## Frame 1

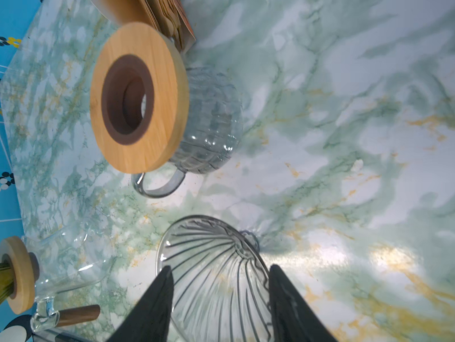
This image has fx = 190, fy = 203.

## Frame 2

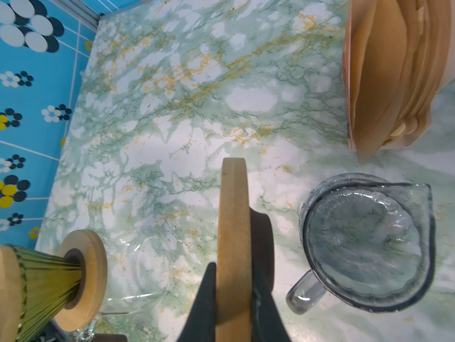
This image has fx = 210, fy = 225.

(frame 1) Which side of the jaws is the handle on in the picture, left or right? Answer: left
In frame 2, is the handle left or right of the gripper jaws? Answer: right
